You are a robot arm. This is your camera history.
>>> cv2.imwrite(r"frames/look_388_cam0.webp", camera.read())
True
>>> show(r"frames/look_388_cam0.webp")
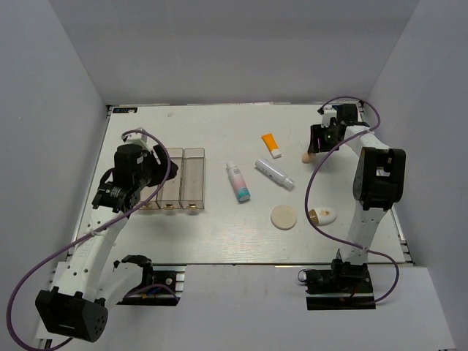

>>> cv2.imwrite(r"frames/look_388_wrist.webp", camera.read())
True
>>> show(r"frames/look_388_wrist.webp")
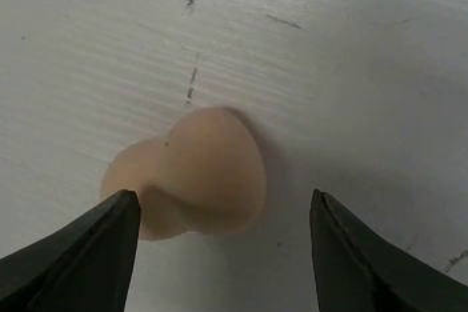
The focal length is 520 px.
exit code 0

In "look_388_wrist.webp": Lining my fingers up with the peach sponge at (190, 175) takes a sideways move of 0.009 meters left.
